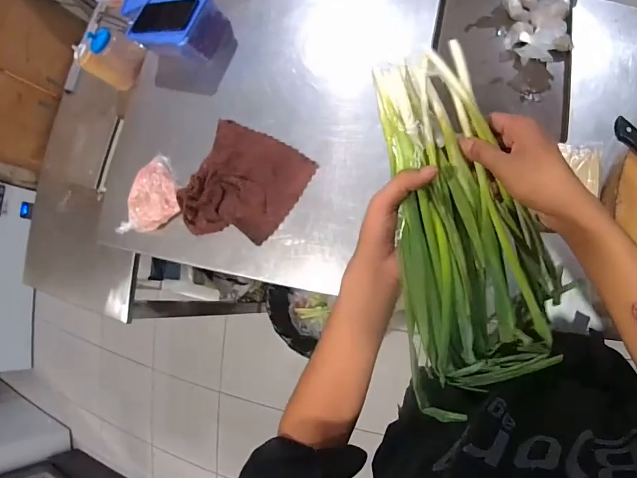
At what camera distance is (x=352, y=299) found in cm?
43.1

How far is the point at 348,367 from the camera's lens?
427 mm

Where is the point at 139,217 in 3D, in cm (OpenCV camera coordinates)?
(-34.2, -4.1, 76.9)

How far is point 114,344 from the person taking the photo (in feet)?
5.223

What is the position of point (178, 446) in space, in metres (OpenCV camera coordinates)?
(-0.608, 0.825, 1.558)

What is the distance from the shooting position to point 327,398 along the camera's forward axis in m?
0.420

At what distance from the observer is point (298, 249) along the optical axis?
0.694 m

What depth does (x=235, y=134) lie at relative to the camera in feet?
2.480

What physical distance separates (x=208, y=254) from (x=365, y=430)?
42.5 centimetres

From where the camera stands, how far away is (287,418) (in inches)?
16.97

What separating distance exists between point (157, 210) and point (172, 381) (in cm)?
105.7

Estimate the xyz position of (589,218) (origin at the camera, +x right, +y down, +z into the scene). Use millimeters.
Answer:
(214, -18, 295)

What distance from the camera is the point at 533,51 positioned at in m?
0.542

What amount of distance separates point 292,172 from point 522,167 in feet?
1.436

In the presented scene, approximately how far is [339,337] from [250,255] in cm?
32.9

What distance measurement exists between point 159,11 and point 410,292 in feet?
2.378

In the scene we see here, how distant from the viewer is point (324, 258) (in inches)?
27.09
